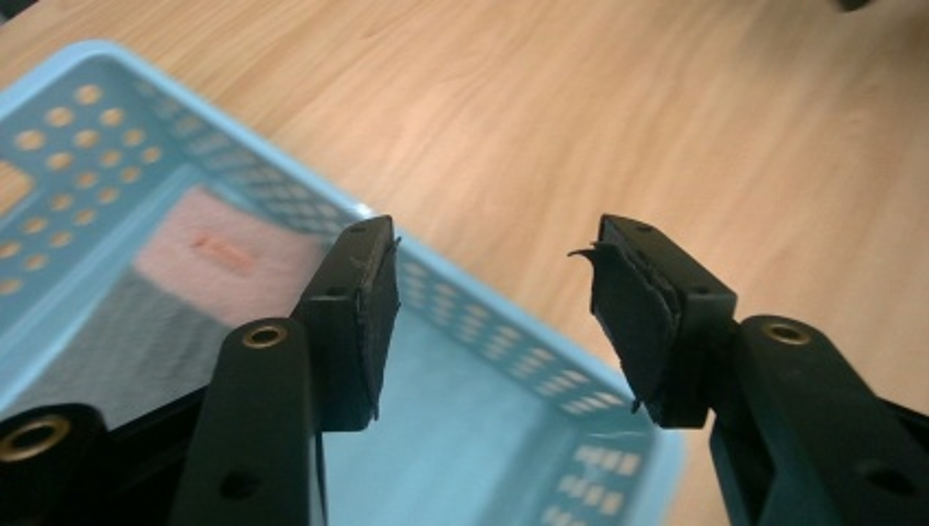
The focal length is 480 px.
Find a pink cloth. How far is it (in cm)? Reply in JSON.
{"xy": [226, 259], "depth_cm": 25.2}
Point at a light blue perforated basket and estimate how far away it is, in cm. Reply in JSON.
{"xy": [507, 443], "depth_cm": 23.7}
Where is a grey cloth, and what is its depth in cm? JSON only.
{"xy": [136, 358], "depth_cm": 23.9}
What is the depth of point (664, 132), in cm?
30.7
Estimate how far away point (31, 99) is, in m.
0.197
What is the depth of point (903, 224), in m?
0.295
